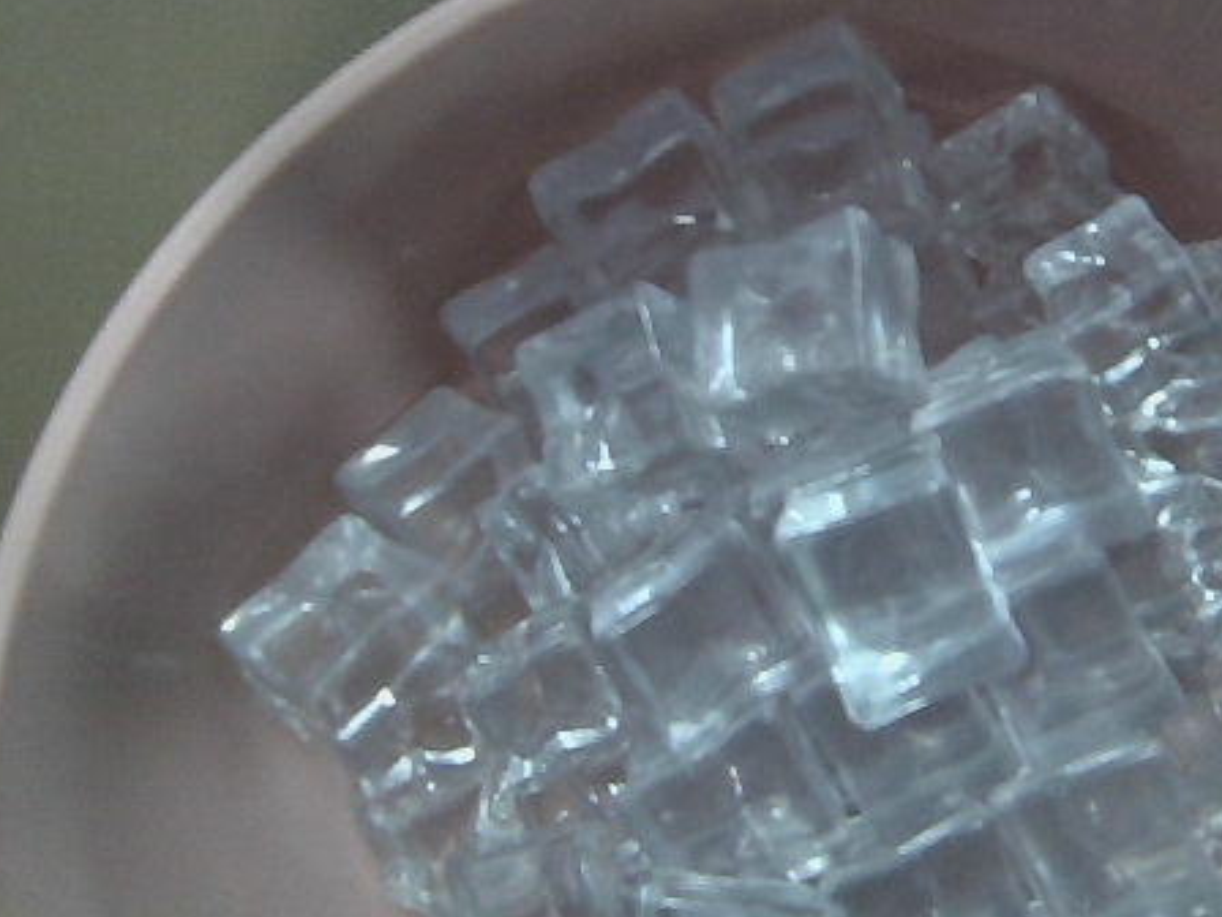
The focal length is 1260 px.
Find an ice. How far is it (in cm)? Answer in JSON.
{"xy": [876, 549], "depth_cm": 14.9}
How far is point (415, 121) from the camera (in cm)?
13.4
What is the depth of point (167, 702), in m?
0.157
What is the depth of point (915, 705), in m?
0.150
